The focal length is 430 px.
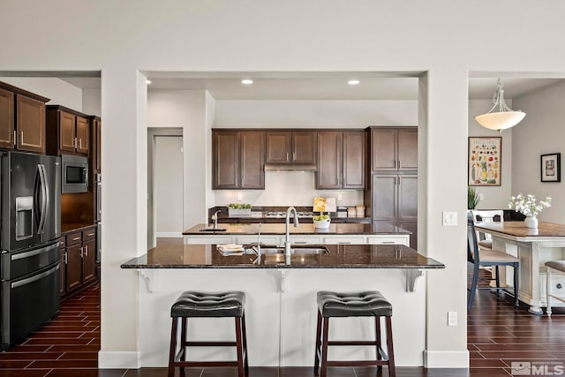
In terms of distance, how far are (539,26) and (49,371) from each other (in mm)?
4480

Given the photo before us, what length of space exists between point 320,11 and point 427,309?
2.41 m

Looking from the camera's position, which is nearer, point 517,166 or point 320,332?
point 320,332

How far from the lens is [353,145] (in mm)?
6805

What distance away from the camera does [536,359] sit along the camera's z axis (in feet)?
11.2

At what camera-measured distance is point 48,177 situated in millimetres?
4086

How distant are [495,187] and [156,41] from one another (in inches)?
251

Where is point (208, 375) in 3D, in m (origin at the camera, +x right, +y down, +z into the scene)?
(-0.53, 1.36, 3.12)

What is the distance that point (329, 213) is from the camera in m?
7.00

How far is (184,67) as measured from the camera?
3268 mm

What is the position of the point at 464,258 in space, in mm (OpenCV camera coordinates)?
(1401, 536, 3312)

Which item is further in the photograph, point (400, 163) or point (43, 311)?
point (400, 163)

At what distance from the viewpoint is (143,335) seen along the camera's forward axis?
3.25 m

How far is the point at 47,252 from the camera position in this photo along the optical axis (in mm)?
4105

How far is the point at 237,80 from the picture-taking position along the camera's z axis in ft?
18.9

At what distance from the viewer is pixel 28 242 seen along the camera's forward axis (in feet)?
12.5

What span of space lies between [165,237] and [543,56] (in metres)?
7.52

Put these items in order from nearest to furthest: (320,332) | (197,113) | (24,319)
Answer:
1. (320,332)
2. (24,319)
3. (197,113)

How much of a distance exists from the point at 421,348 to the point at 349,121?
4477 mm

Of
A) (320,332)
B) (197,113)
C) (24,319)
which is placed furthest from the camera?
(197,113)

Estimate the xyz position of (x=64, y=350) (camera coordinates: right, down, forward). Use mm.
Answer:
(-1806, 1348, 3578)

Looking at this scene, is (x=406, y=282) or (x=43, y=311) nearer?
(x=406, y=282)

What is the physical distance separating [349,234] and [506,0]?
2637 millimetres
